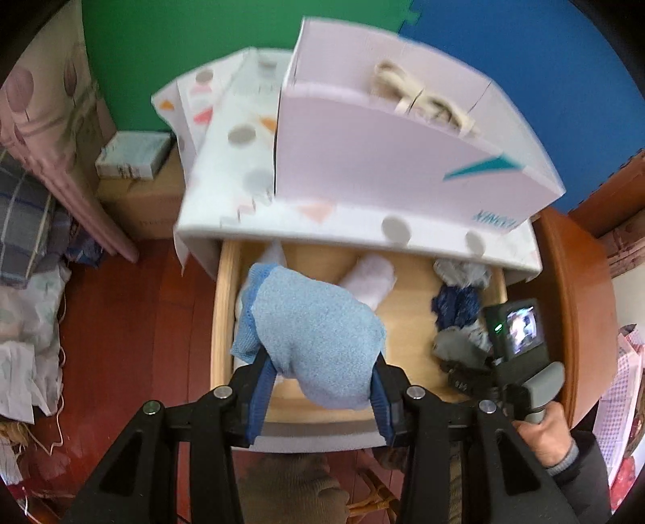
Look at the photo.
[request] How far from the camera would you say the open wooden drawer at pixel 223,323 is? Measure in centimeters. A rough figure will do. Leave out the unit.
[reply] 24
[request] closer one? the spot at 310,114 / the pink box at pixel 403,153
[reply] spot at 310,114
[request] Distance of the light blue knitted underwear roll at pixel 315,331 from the lens? Measure in centimeters. A rough figure will do. Leave out the unit.
[reply] 11
[request] From this vantage point, how far off is the spot at 421,175? Measure in centimeters. A rough figure will do. Leave out the unit.
[reply] 18
